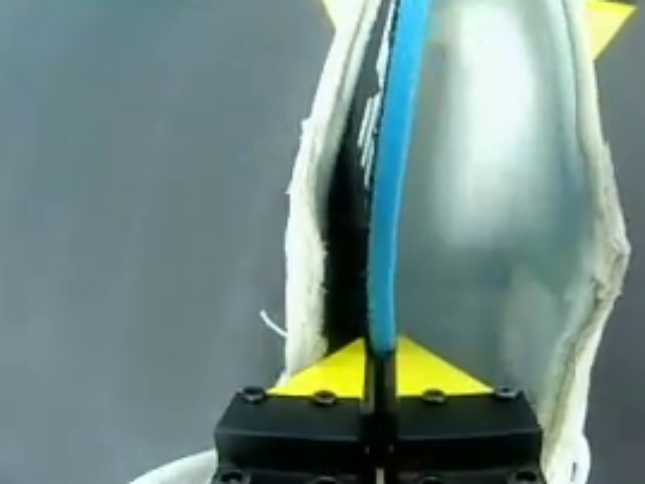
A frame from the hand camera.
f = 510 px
(1) Could you estimate how far the insole at [401, 113] is from the camera? Give it in centimetres.
Solution: 10.3
(2) Figure out whether the spot at pixel [128, 128] or the spot at pixel [468, 422] is nearer the camera.
Solution: spot at pixel [468, 422]
(3) For the spot at pixel [121, 65] and the spot at pixel [643, 27], which is farther from the camera?
Solution: spot at pixel [121, 65]
(4) From this vantage point, how far off is the spot at pixel [221, 97]? Give it in centimetres.
Solution: 22.6
(5) Give me the depth of the spot at pixel [73, 51]. Give it in centimetres.
Solution: 25.3
(6) how far away is the spot at pixel [51, 449] from the camera in this shot
Give it in centimetres.
Solution: 22.4
(7) Kindly provide the distance between the spot at pixel [468, 422] and the insole at [401, 113]. Give it in centimetres.
Solution: 6.4
